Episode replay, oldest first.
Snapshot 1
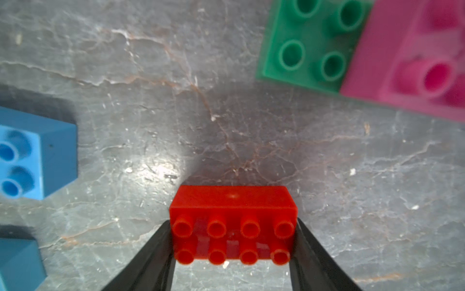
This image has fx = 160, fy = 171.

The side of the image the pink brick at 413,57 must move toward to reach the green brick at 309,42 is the left.
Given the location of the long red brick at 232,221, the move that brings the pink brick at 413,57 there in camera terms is 50 millimetres left, 59 millimetres down and 36 millimetres forward.
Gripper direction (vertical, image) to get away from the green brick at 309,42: down.
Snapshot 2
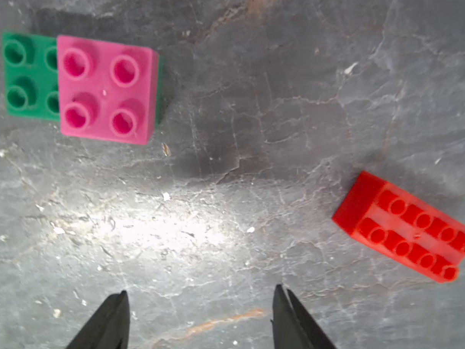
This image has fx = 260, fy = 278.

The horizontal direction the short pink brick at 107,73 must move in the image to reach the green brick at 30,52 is left.
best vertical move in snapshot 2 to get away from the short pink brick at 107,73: down
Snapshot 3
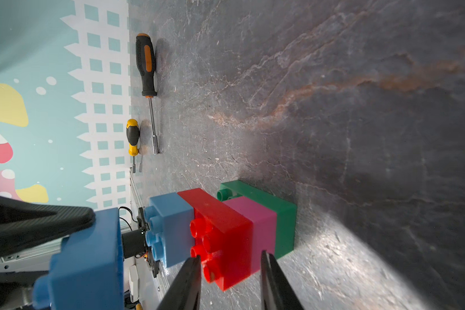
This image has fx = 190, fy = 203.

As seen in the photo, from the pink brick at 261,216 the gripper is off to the left.
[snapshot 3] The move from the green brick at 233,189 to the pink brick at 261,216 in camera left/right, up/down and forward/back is 15 millimetres right, 10 millimetres down and 42 millimetres back.
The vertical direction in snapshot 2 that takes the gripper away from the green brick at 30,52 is down.
